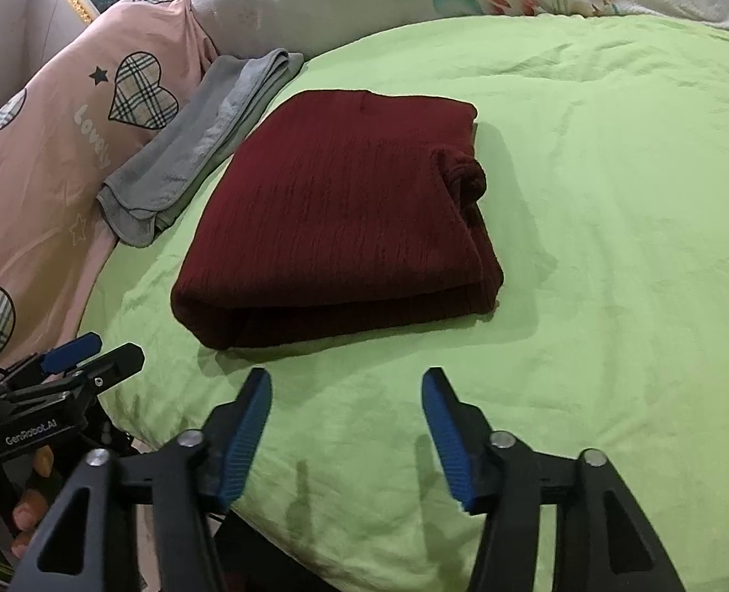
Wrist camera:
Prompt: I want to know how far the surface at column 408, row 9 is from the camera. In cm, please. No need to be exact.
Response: ~43 cm

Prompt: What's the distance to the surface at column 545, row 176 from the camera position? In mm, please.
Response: ~219 mm

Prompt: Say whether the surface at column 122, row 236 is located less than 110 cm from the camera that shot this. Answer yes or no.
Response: yes

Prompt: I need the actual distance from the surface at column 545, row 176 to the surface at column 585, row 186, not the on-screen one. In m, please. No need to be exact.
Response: ~0.03 m

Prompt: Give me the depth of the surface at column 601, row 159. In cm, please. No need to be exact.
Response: ~20 cm

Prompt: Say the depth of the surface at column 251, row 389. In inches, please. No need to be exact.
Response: ~4 in

